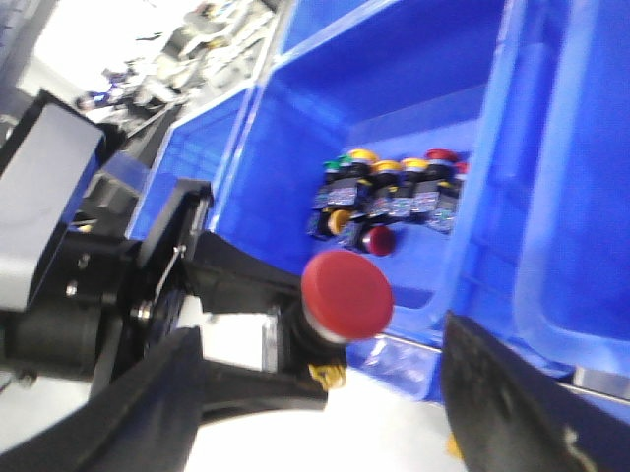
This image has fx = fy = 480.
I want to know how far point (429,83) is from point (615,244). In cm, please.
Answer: Roughly 38.3 centimeters.
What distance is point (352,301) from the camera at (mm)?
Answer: Roughly 173 millimeters.
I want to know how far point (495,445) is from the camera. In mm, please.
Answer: Roughly 89 millimeters.
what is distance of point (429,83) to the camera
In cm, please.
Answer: Roughly 60.7 centimeters.
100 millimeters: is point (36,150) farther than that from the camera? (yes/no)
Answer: Yes.
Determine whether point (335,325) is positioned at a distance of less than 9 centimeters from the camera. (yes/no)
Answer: No.
